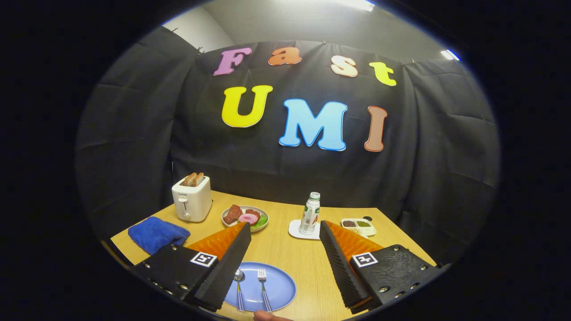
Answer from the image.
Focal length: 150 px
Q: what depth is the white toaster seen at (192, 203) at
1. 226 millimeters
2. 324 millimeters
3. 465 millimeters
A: 3.
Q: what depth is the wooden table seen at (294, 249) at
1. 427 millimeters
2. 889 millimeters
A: 1.
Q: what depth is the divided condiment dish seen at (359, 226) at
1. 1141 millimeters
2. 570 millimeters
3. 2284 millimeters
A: 2.
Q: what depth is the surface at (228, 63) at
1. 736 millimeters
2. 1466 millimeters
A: 1.
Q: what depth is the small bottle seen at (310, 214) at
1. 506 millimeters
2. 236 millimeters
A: 1.
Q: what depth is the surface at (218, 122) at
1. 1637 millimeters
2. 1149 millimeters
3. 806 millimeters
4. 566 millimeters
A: 3.
